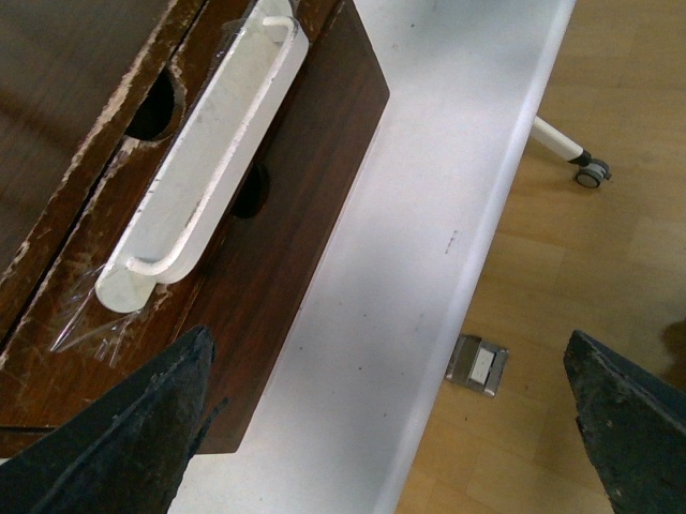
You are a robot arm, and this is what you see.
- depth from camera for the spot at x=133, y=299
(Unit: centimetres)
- 21.3 centimetres
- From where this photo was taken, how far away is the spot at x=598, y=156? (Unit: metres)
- 1.060 metres
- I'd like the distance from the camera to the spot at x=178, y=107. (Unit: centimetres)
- 22.1 centimetres
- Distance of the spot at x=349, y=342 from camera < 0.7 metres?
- Yes
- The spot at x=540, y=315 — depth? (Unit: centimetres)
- 98.4 centimetres
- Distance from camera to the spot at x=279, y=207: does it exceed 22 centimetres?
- Yes
